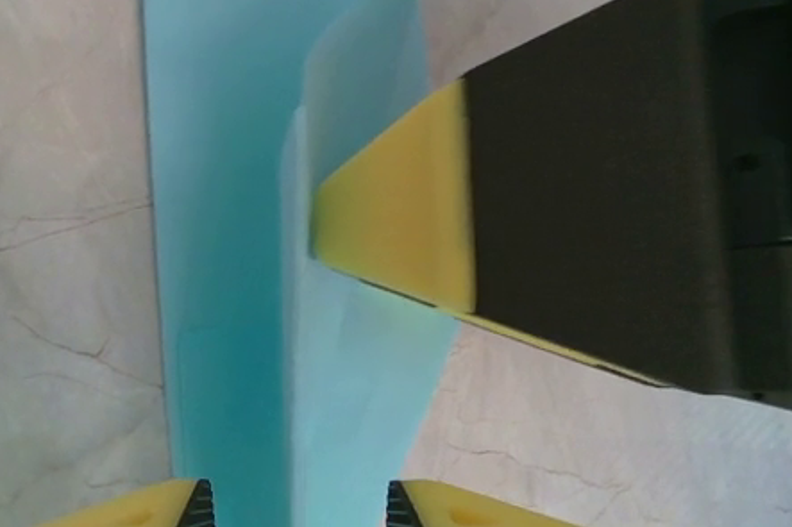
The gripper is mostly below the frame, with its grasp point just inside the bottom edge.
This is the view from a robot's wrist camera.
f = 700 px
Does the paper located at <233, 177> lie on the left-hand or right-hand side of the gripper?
From what I can see, left.
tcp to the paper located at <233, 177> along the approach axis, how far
That'd be 7.5 centimeters.
